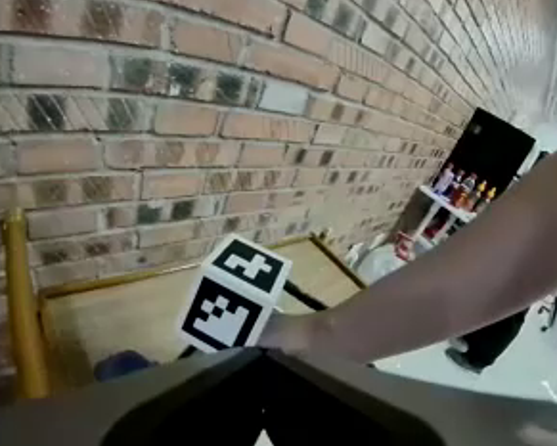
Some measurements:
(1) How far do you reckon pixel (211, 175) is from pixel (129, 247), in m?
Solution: 0.211 m
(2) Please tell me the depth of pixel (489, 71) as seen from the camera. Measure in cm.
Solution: 112.2 cm
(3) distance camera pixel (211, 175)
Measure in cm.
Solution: 52.5 cm
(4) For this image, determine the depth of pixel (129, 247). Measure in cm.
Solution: 50.7 cm
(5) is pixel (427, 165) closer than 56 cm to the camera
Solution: no
